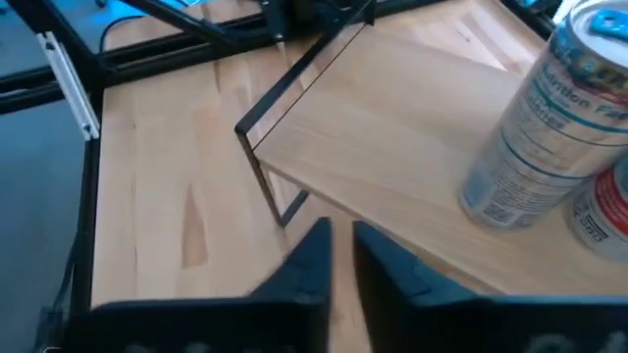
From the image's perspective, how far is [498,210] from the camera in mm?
194

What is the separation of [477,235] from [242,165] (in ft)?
1.019

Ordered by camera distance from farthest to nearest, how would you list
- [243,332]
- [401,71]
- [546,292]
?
[401,71] > [546,292] > [243,332]

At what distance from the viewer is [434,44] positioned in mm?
536

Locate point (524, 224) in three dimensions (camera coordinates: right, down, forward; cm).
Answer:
(13.1, 3.1, 20.3)

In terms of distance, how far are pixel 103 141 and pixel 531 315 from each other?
56.3 cm

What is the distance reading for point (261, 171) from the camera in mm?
278

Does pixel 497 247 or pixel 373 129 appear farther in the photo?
pixel 373 129

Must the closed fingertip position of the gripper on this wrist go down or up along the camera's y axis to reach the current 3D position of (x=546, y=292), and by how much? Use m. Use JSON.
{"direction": "down", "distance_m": 0.053}

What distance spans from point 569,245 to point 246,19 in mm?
581

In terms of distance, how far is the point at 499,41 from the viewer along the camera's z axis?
1.737 feet

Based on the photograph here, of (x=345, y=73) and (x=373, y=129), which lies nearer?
(x=373, y=129)

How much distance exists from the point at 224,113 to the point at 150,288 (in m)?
0.263

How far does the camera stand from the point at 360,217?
0.754 ft

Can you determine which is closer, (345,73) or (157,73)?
(345,73)

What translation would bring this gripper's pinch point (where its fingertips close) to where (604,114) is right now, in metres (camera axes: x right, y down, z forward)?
(0.100, -0.043, 0.014)

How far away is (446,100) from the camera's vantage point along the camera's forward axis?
278mm

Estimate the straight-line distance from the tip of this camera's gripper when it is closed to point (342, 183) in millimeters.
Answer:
134

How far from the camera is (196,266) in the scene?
0.364m

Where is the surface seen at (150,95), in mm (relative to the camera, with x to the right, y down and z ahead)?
(-278, -132, 517)

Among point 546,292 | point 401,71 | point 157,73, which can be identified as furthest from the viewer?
point 157,73

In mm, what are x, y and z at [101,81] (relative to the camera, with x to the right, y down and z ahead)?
(-362, -156, 522)

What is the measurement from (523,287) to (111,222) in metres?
0.442

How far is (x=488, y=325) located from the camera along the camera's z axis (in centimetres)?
3.8

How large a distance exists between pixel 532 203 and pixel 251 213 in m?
0.300

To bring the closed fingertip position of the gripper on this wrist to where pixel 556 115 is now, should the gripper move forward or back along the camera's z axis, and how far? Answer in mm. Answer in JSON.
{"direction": "forward", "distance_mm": 26}

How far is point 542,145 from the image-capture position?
14.8 cm
